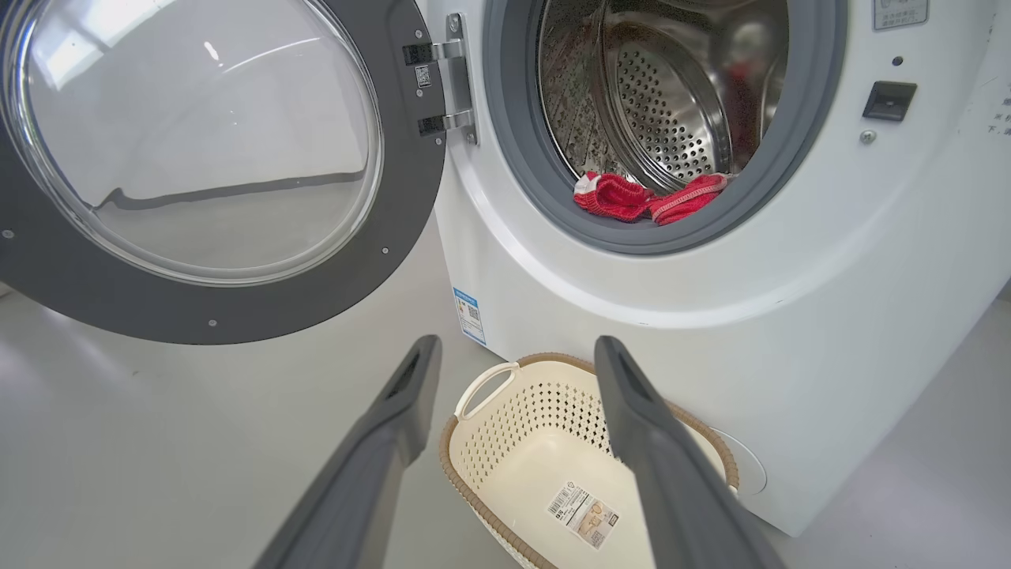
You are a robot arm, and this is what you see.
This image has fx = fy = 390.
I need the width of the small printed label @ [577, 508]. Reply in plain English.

Somewhere near 5.2 centimeters.

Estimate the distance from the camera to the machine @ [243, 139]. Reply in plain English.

Around 36.6 centimeters.

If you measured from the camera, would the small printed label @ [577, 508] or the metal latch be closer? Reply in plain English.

The metal latch, I think.

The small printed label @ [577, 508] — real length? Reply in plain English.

Approximately 8.1 centimeters.

